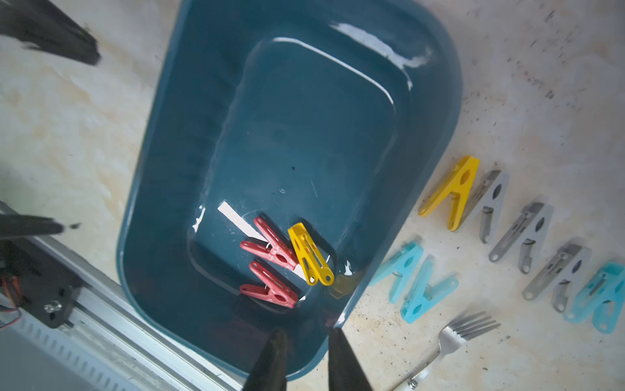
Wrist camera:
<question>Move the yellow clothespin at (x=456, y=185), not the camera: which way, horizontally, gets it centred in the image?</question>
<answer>Left.</answer>
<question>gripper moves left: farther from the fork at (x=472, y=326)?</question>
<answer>Yes.</answer>
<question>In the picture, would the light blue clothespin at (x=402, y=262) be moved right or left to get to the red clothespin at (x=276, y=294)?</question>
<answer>Left.</answer>
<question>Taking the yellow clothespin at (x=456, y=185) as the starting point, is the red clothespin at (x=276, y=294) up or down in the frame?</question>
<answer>Down.</answer>
